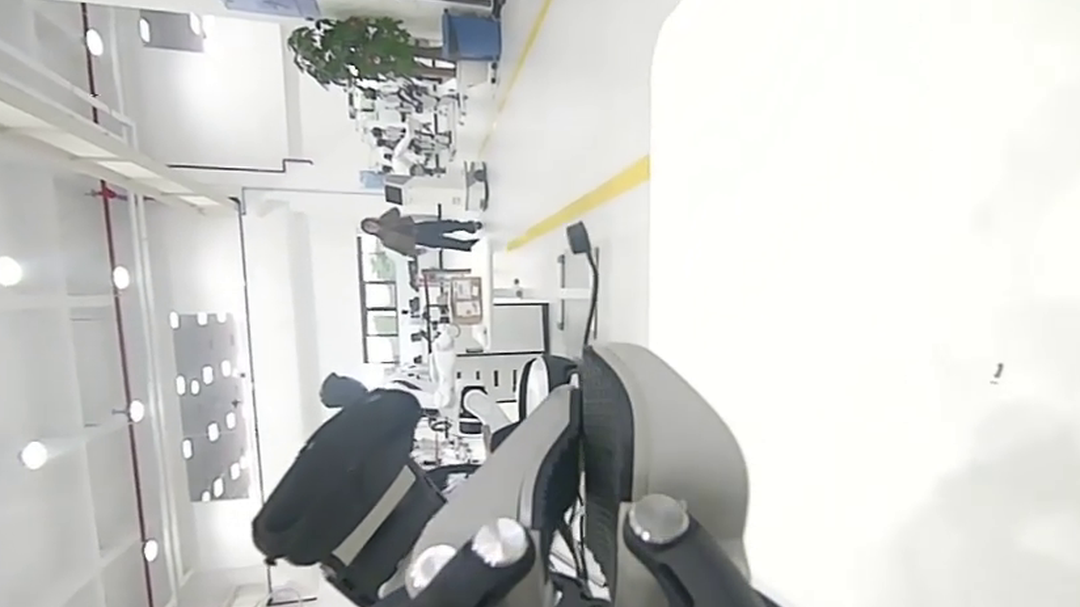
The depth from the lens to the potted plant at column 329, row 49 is 4.924 m.
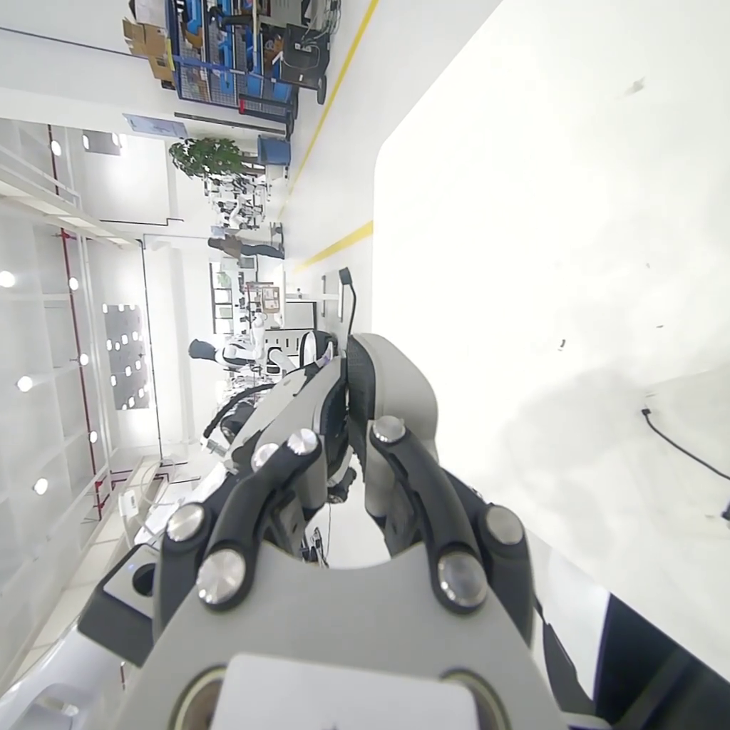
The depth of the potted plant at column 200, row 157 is 4.767 m.
